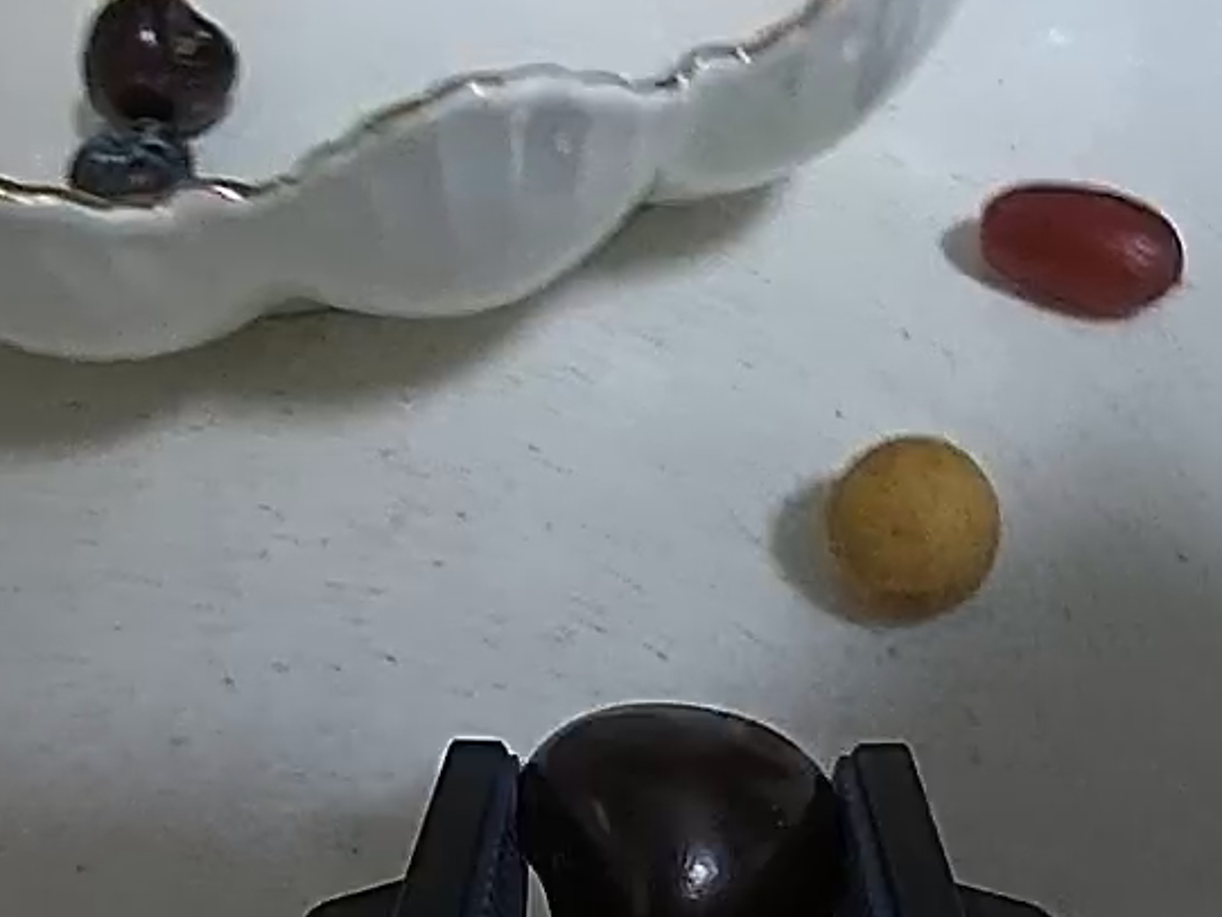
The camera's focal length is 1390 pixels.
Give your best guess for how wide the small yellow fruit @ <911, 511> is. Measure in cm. roughly 2.1 cm
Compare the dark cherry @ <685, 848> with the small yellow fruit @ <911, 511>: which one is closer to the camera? The nearer one is the dark cherry.
